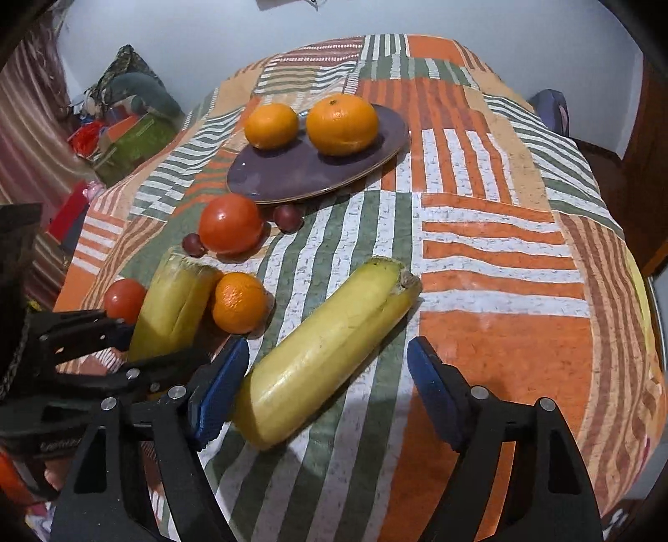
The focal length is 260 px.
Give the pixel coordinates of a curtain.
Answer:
[35, 132]

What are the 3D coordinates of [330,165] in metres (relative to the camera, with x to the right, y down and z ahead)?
(0.003, -0.104, 0.224)

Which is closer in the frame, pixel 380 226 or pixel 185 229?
pixel 380 226

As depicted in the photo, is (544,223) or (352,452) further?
(544,223)

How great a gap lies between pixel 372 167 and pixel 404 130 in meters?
0.066

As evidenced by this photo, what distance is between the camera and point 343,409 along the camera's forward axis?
108 mm

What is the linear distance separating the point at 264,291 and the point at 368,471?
11.2 cm

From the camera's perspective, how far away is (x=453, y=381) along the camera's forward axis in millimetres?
75

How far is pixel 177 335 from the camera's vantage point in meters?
0.120

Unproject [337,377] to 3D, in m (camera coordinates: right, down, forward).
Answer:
(0.005, 0.043, 0.104)

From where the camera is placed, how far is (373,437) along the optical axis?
9.7cm

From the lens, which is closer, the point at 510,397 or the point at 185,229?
the point at 510,397

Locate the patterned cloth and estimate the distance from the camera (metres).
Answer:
[501, 250], 0.135 metres

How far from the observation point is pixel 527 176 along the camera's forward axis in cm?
15.9

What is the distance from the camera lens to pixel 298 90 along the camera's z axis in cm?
37.5

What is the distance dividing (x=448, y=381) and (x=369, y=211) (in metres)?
0.130

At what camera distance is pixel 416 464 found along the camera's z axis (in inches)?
3.42

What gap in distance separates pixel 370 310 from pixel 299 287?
2.37 inches

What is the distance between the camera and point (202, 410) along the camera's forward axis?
0.216 ft
